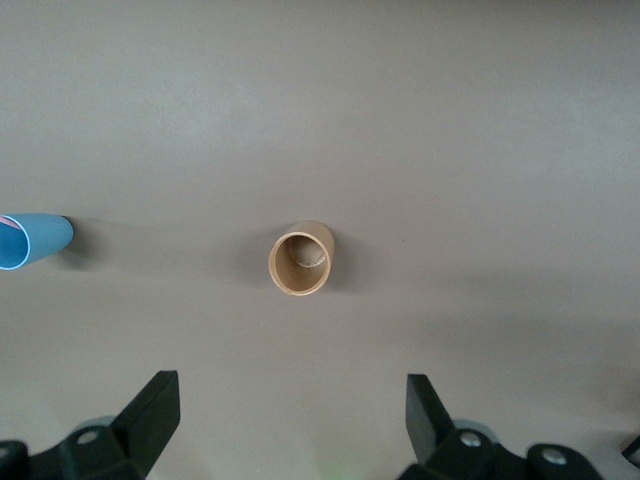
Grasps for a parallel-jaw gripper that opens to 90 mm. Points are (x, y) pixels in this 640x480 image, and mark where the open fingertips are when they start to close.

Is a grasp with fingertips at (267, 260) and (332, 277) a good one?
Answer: Yes

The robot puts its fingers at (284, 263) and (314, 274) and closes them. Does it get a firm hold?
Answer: No

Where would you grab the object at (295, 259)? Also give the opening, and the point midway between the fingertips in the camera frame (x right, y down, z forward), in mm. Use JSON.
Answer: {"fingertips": [[284, 232], [335, 259]], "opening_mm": 90, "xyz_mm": [-20, 6, 611]}

